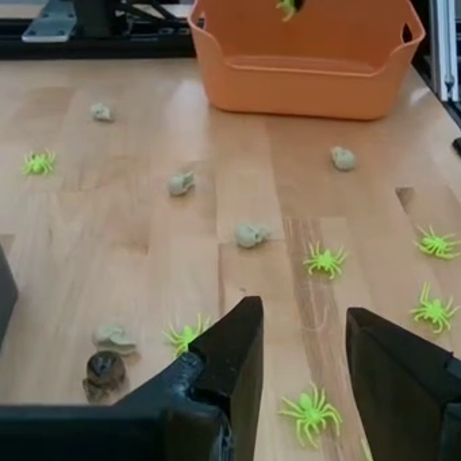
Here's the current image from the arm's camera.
Q1. Left or right: which way must the jaws travel to line up with the orange tray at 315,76?
A1. Right.

Q2. hmm, the green spider at 311,411... left of my hand or right?
A2. Right, no doubt.

Q3. From the camera, how far is the green spider at 311,411?
A3. Looks like 22.0 cm.

Q4. Moving forward 60 cm along where it's aimed, does the hand stay short of the orange tray? Write 1 for yes and 0 for no.
A4. 0

